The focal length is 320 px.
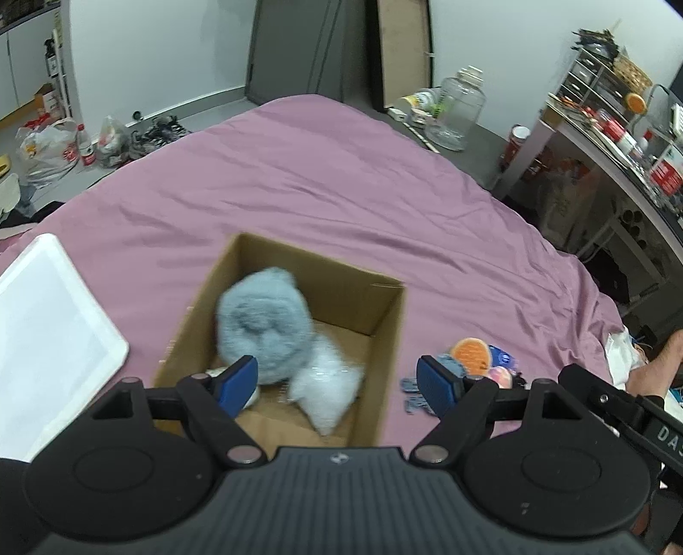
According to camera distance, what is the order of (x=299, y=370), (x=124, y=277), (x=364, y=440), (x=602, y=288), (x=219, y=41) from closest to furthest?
(x=364, y=440)
(x=299, y=370)
(x=124, y=277)
(x=602, y=288)
(x=219, y=41)

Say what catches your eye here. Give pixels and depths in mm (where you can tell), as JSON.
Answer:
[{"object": "cardboard box", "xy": [387, 325]}, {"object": "grey fluffy toy", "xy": [262, 325], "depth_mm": 237}]

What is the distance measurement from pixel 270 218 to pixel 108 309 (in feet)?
0.77

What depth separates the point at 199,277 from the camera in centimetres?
33.3

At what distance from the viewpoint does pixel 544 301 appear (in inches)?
16.38

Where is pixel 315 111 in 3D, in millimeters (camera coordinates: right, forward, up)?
(-54, 606, 350)

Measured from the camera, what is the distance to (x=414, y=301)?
0.37 metres

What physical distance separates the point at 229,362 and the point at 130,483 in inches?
7.82

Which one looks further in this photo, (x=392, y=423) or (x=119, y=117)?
(x=119, y=117)

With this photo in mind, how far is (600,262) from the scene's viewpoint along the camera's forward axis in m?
0.79

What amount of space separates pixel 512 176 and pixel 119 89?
57.47 inches

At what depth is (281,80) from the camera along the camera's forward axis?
1325 millimetres

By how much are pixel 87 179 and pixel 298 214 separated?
1139 mm

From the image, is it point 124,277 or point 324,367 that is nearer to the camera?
point 324,367

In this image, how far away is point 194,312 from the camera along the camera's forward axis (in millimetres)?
212

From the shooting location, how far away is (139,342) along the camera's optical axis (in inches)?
10.73

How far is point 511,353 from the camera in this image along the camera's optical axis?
36.6 centimetres

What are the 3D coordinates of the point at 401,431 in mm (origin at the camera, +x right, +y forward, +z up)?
(58, 279, -148)
